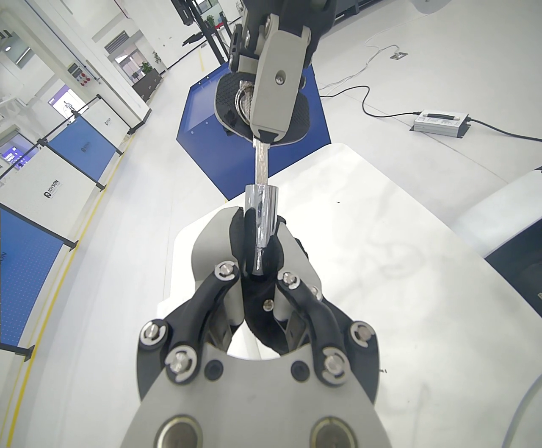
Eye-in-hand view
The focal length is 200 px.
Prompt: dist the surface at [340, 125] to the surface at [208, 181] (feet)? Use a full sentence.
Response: A string stretched from the surface at [340, 125] to the surface at [208, 181] would measure 4.3 feet.

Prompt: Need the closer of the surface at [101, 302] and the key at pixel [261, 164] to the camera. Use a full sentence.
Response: Of the surface at [101, 302] and the key at pixel [261, 164], nearest the camera position is the key at pixel [261, 164].

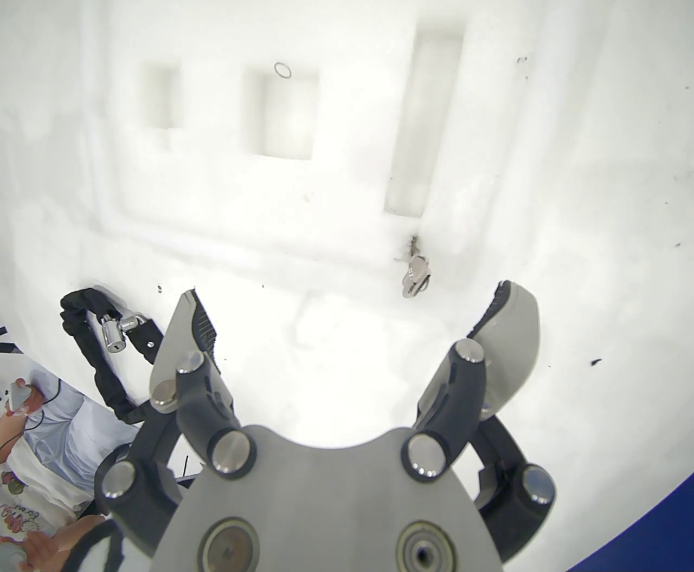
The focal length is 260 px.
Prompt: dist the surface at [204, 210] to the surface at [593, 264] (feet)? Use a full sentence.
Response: A string stretched from the surface at [204, 210] to the surface at [593, 264] would measure 0.9 feet.

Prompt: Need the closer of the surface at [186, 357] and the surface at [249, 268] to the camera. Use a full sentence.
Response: Of the surface at [186, 357] and the surface at [249, 268], nearest the camera position is the surface at [186, 357].

